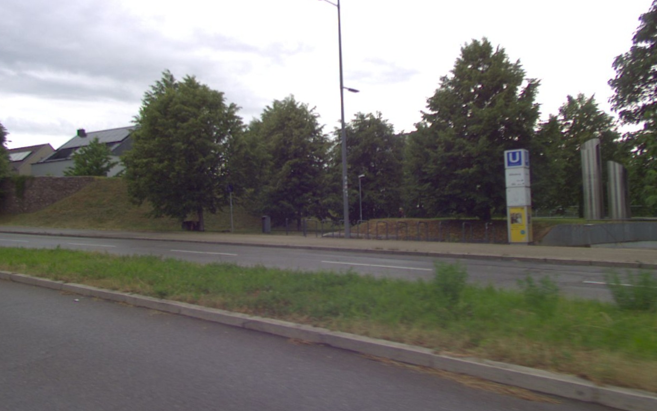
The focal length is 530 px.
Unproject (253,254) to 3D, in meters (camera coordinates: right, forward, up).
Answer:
(-2.38, 16.71, -1.50)

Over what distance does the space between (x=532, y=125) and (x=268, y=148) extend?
17346mm

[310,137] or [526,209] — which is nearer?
[526,209]

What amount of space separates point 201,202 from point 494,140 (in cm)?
1512

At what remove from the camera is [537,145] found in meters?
22.7

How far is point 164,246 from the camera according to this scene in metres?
20.9

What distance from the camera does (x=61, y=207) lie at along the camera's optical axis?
121 feet

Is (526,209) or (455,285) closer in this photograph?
(455,285)

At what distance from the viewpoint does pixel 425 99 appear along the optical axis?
84.4 feet

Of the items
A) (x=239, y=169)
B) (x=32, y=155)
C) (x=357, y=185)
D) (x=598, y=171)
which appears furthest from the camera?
(x=32, y=155)

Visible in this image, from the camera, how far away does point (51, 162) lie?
205 ft

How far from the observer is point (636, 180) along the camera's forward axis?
32.8 m

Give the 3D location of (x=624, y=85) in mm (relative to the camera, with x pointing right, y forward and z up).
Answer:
(17123, 31101, 6746)

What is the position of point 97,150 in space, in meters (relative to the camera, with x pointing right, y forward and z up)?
(-20.03, 44.95, 4.62)

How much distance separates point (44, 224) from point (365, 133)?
23.8 metres

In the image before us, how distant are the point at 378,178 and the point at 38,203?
1013 inches

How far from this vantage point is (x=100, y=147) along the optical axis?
148ft

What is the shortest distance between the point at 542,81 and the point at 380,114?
1778 cm

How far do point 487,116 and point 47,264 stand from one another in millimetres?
17583

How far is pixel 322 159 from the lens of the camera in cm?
3376

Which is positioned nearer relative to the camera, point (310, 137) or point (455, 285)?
point (455, 285)

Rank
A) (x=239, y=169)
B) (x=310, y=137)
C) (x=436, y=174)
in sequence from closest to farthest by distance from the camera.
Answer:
(x=436, y=174), (x=239, y=169), (x=310, y=137)

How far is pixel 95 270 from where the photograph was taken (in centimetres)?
1033
